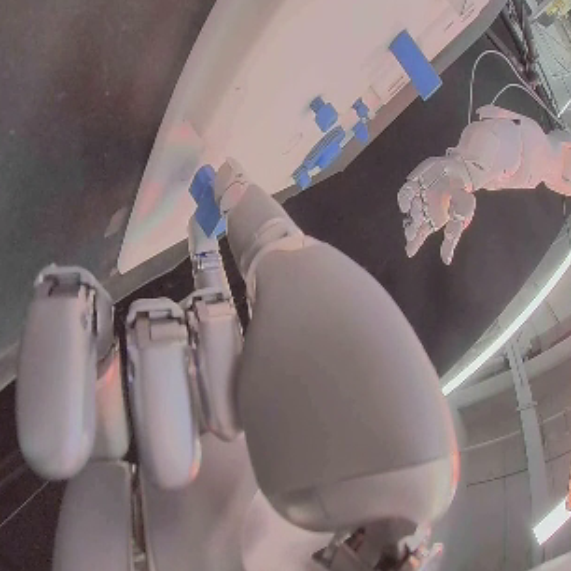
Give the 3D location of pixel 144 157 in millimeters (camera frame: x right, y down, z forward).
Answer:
(-62, -45, 94)

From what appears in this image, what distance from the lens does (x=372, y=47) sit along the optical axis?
4.51 inches

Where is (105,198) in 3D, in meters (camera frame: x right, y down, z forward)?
(-0.081, -0.031, 0.092)

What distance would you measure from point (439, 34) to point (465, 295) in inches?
49.49

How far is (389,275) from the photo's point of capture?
44.83 inches

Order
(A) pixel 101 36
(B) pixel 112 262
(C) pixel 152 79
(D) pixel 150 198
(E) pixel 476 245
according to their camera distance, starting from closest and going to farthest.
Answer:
(A) pixel 101 36 → (C) pixel 152 79 → (D) pixel 150 198 → (B) pixel 112 262 → (E) pixel 476 245

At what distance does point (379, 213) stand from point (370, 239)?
107 millimetres

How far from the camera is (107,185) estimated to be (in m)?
0.087

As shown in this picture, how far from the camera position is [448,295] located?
45.42 inches

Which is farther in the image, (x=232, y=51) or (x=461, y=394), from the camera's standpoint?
(x=461, y=394)

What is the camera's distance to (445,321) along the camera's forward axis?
3.912 feet

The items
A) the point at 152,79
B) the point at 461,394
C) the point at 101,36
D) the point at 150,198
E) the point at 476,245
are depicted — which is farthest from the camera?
the point at 461,394

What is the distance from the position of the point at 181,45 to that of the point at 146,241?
11.7 centimetres

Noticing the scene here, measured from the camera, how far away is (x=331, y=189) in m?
1.033

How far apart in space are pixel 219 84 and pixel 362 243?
109.5 cm

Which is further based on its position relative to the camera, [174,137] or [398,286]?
[398,286]

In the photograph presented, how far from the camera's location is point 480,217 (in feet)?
3.386

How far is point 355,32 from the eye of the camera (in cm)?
9.0

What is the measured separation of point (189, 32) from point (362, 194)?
1.065 m

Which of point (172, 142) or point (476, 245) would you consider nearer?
point (172, 142)

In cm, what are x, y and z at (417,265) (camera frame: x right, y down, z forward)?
(63.4, -7.1, 112.0)

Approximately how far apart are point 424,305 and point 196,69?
52.59 inches

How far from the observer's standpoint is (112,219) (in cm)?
10.8
